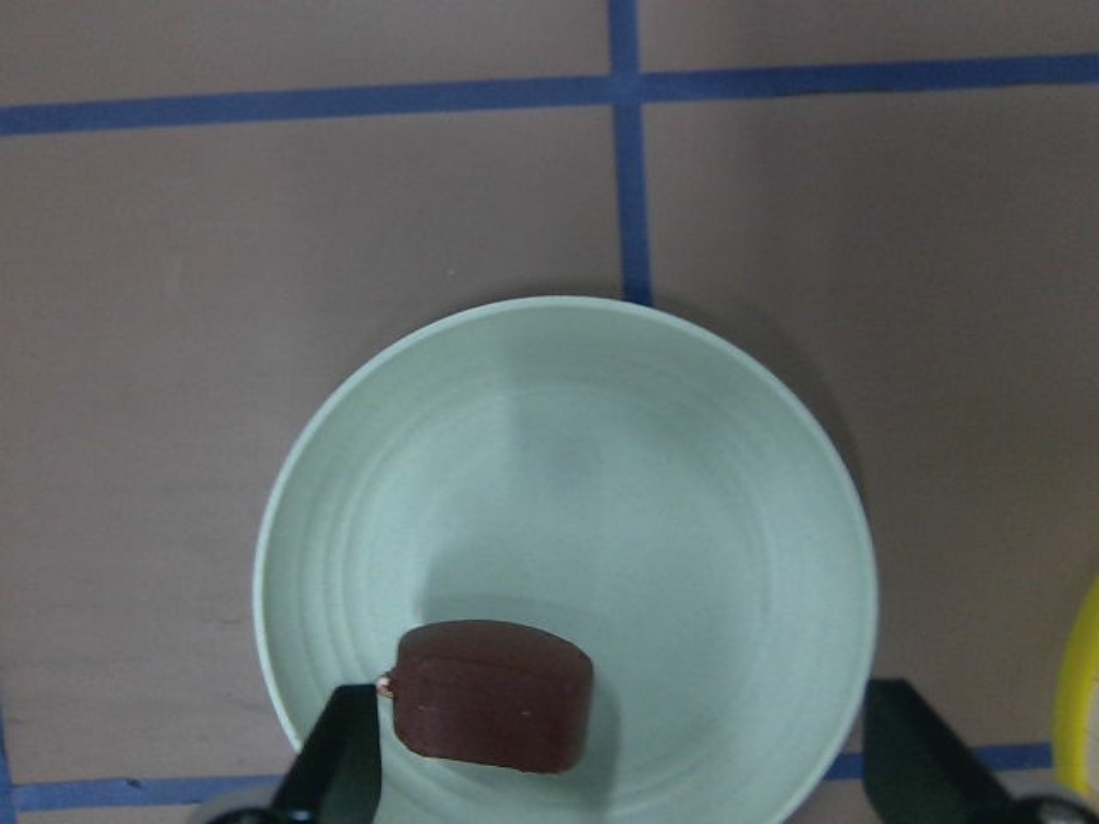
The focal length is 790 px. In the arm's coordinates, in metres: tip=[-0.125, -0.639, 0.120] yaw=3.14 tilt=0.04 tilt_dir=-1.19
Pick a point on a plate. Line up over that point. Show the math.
Plate: pixel (577, 467)
Going straight down, the gripper lands at: (594, 555)
Gap right in the image ~ -0.005 m
Gap up in the image ~ 0.031 m
Image right, in the arm's axes = (cos(yaw), sin(yaw)) = (cos(3.14), sin(3.14)) = (-1.000, 0.002)
Image up, in the arm's axes = (-sin(yaw), cos(yaw)) = (-0.002, -1.000)
Move = gap right * image right + gap up * image up = -0.005 * (-1.000, 0.002) + 0.031 * (-0.002, -1.000) = (0.005, -0.031) m
Goal = tip + move = (-0.125, -0.639) + (0.005, -0.031) = (-0.120, -0.670) m
Distance to move = sqrt(0.005**2 + (-0.031)**2) = 0.031 m
Lined up to begin with (within 0.02 m)? 0.031 >= 0.02, so no
